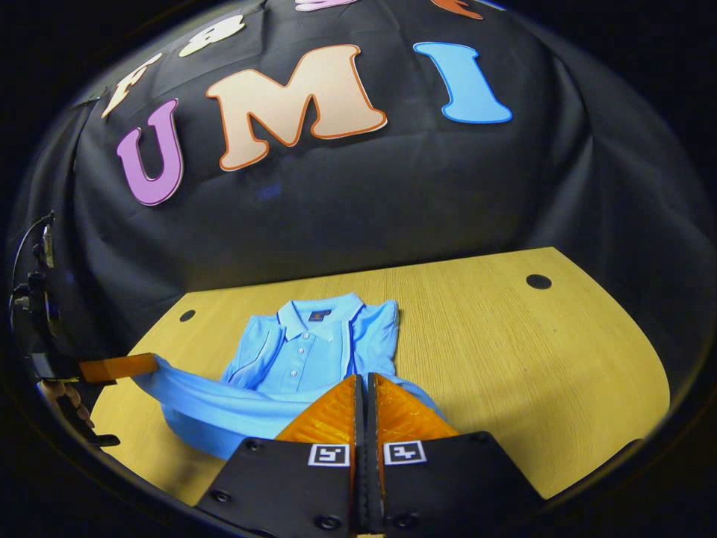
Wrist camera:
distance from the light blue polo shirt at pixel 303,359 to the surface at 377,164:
400 millimetres
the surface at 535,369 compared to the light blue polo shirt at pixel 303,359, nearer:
the surface at 535,369
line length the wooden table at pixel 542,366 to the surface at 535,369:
14 millimetres
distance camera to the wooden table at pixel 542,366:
222 millimetres
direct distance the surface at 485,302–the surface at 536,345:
132 millimetres
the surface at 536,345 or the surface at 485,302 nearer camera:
the surface at 536,345
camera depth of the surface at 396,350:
322 millimetres
